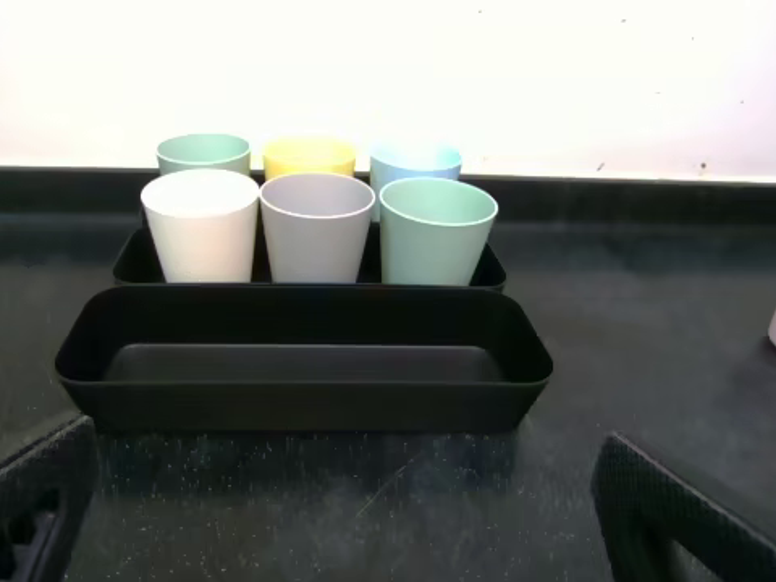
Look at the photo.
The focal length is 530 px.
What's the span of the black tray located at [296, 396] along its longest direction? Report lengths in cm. 27.6
